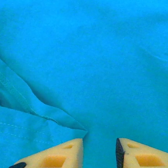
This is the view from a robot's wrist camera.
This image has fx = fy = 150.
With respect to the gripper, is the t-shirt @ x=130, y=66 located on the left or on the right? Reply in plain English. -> It's right for the t-shirt @ x=130, y=66.
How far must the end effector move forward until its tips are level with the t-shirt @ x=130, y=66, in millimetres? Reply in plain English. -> 42 millimeters in the pointing direction.
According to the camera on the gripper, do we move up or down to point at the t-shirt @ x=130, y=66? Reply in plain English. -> Up from the camera's view.
